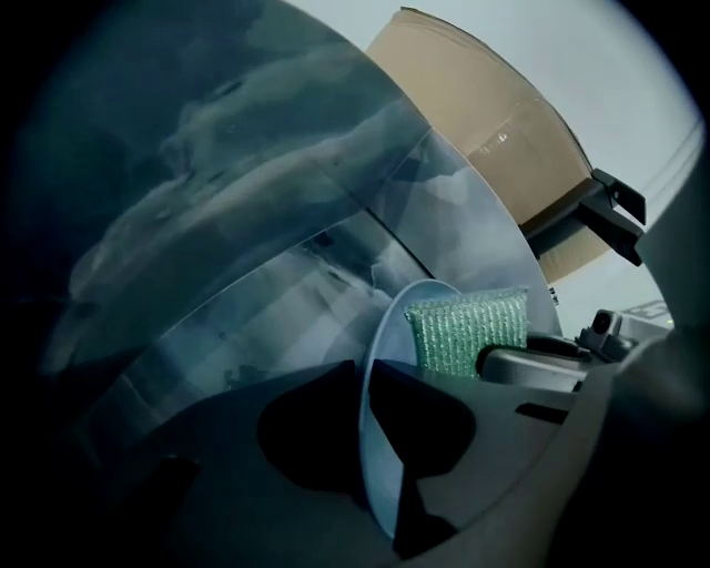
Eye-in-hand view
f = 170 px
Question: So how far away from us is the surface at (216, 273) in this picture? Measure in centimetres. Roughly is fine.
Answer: 7cm.

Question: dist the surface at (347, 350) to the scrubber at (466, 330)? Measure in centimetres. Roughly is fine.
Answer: 8cm.

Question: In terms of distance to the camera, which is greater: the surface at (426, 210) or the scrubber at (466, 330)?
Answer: The surface at (426, 210).

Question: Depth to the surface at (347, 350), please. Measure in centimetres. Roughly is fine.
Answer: 11cm.

